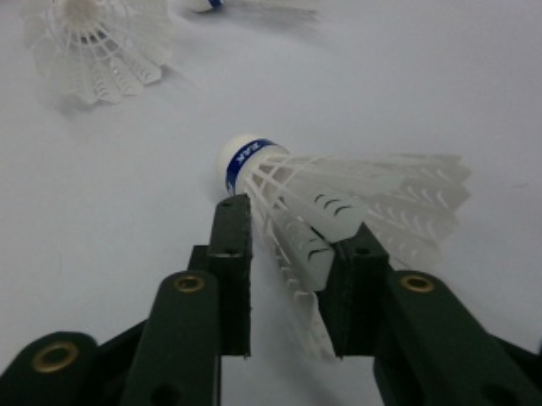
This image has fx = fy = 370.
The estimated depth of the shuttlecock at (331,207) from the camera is 8.0 cm.
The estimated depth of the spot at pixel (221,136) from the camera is 16.5 cm.
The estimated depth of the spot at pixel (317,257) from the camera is 8.1 cm.
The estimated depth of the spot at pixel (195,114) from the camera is 17.2 cm.
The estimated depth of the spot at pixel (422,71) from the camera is 19.0 cm.
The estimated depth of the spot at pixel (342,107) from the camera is 17.5 cm.
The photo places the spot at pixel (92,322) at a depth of 11.9 cm.
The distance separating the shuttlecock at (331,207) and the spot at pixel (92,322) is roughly 9.1 cm.
